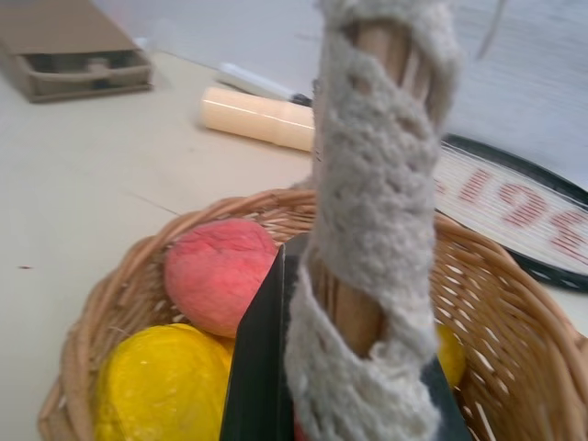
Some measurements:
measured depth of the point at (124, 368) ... 140 mm
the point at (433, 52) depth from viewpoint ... 48 mm
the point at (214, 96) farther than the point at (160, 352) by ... 315 mm
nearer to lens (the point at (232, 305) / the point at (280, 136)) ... the point at (232, 305)
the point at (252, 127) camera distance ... 482 mm
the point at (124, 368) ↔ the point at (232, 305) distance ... 51 mm
